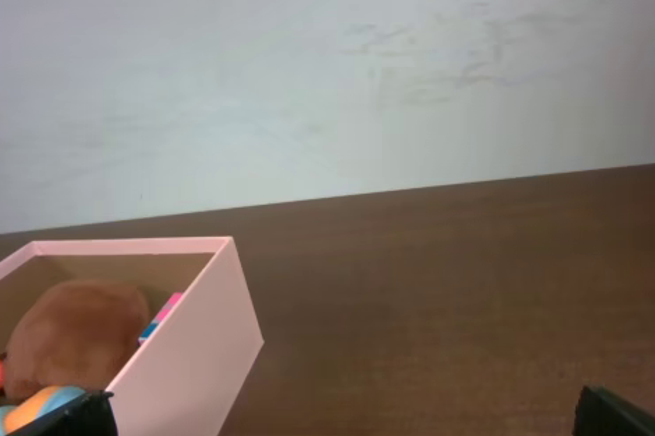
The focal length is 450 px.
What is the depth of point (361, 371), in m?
0.337
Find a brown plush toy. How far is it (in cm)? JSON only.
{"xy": [78, 329], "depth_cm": 32.1}
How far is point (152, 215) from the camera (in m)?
0.675
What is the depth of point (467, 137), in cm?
59.4
